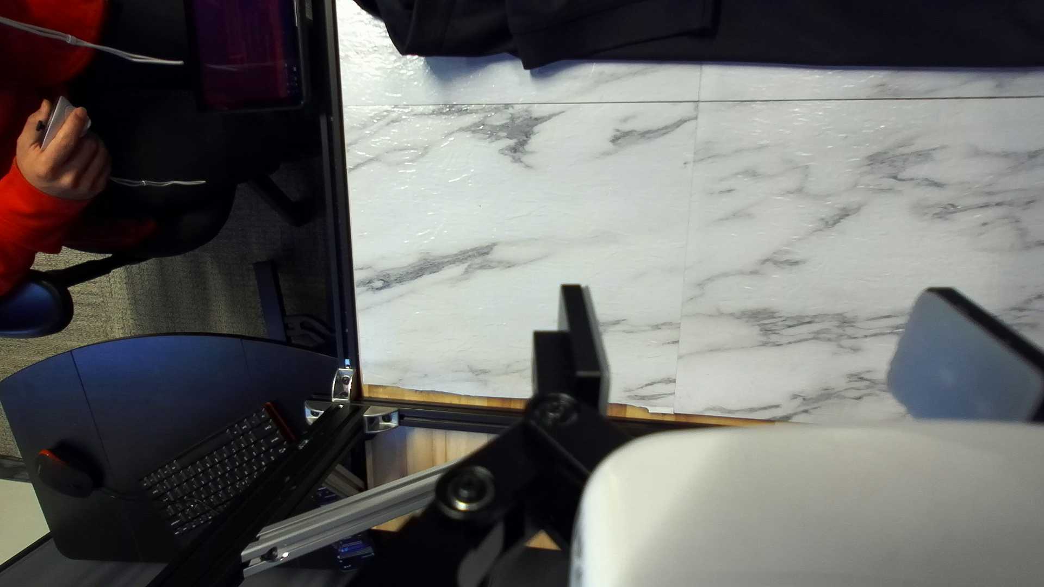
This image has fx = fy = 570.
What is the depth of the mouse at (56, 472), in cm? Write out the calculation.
Actual size ≈ 9.7 cm
Edges: (36, 460), (89, 494)
Size in the image = √((89 - 36)² + (494 - 460)²) = 63 px
Distance from the camera = focal length × actual size / size in the image = 570 × 9.7 / 63 = 87.8 cm
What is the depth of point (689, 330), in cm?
51.1
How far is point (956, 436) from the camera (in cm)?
7.9
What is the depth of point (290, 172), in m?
1.45
